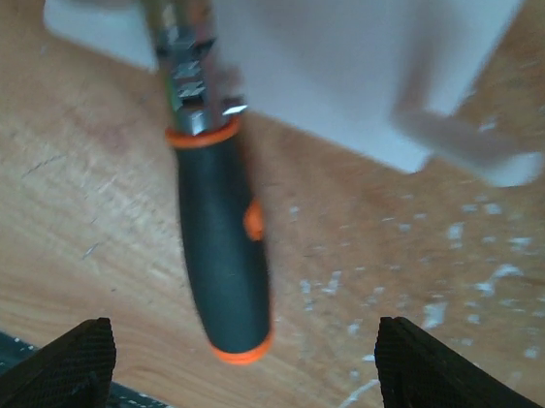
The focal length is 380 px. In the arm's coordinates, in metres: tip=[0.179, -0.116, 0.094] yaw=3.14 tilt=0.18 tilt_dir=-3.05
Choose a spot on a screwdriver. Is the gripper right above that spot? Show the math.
Screwdriver: at (220, 215)
Going straight down, the gripper lands at: (219, 235)
Offset right in the picture: about 0.001 m
Offset up in the picture: about 0.008 m
Picture right, in the arm's axes = (cos(yaw), sin(yaw)) = (cos(3.14), sin(3.14)) = (-1.000, 0.002)
Picture up, in the arm's axes = (-sin(yaw), cos(yaw)) = (-0.002, -1.000)
Move = offset right * picture right + offset up * picture up = 0.001 * (-1.000, 0.002) + 0.008 * (-0.002, -1.000) = (-0.001, -0.008) m
Goal = tip + move = (0.179, -0.116) + (-0.001, -0.008) = (0.178, -0.124) m
Length of the move = sqrt((-0.001)^2 + (-0.008)^2) = 0.008 m
Lined up (within 0.02 m)? 0.008 < 0.02, so yes
